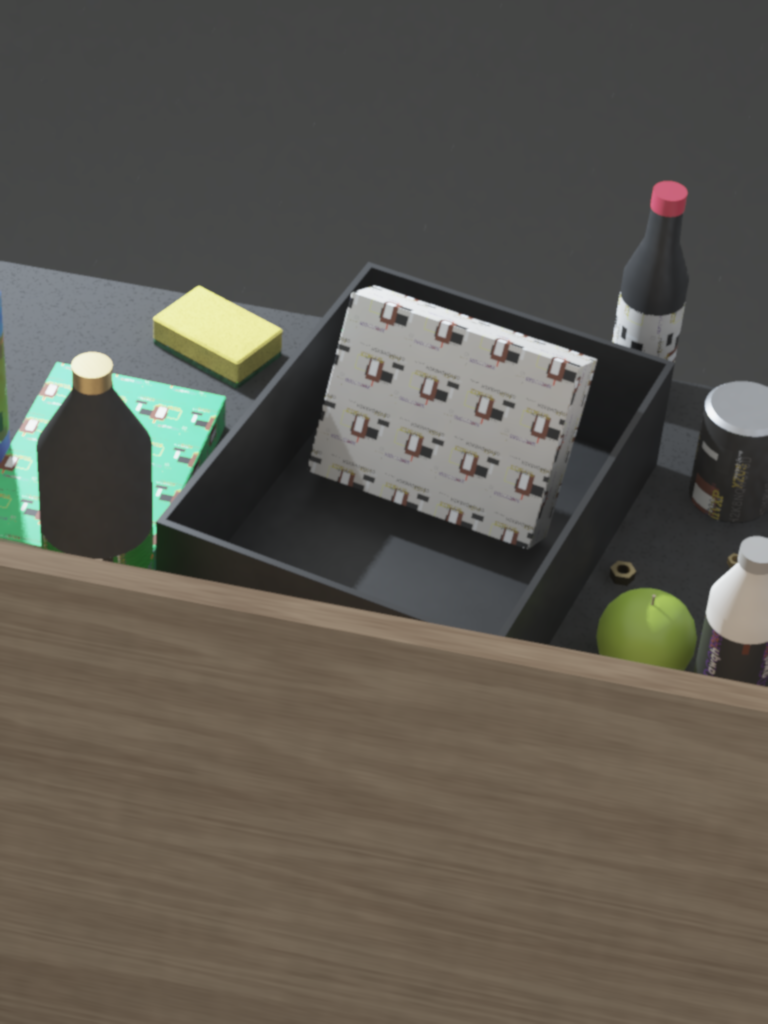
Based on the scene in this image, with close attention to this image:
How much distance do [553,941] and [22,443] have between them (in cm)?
78.9

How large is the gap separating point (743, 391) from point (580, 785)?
0.743m

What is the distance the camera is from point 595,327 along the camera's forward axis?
3776 millimetres

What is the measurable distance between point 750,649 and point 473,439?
1.056ft

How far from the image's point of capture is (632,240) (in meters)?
3.952

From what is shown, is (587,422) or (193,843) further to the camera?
(587,422)

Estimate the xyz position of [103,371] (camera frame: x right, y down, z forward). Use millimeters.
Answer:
(-207, -104, 1793)

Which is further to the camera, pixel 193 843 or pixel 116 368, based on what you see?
pixel 116 368

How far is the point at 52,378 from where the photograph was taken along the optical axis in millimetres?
2216

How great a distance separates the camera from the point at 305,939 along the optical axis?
1633mm

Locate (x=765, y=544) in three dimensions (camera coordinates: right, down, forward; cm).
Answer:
(29.6, 2.5, 188.7)

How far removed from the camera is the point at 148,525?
1888mm

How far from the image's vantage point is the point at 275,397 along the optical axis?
6.904ft

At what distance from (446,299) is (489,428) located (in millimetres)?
182

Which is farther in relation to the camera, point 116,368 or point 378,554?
point 116,368

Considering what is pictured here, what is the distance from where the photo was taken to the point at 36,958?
1.711m

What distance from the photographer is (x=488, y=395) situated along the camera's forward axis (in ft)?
6.804

